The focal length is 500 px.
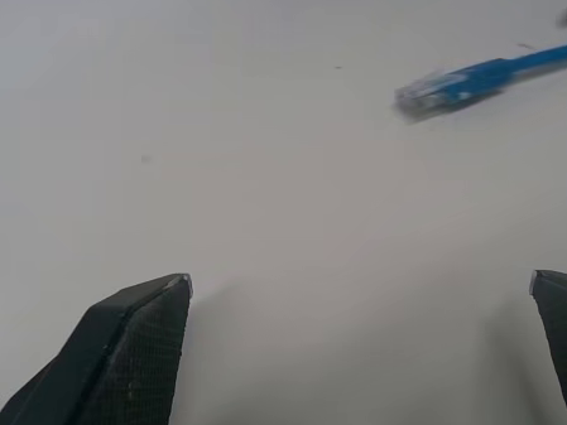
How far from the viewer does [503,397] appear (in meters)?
0.100

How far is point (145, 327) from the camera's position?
7.8 cm

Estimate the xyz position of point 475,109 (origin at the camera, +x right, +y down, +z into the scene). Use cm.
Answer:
(6.6, -3.5, 16.7)

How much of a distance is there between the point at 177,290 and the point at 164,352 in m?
0.013

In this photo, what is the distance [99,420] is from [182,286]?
0.122 feet

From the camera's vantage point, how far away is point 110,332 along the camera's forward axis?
0.070m

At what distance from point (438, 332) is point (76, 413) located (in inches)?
3.13

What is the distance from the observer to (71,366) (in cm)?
6.5

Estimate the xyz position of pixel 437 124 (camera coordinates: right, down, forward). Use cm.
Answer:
(5.1, -2.9, 16.4)

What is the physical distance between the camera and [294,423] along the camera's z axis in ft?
0.322

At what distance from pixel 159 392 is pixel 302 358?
3.5cm

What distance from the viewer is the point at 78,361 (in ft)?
0.215

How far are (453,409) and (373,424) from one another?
0.058 feet

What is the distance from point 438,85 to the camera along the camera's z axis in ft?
0.535

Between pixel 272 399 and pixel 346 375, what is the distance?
0.055 ft

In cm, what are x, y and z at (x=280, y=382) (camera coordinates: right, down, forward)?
(-0.1, 3.6, 10.4)

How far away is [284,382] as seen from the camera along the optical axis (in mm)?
104

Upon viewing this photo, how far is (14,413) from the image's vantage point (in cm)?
6.2
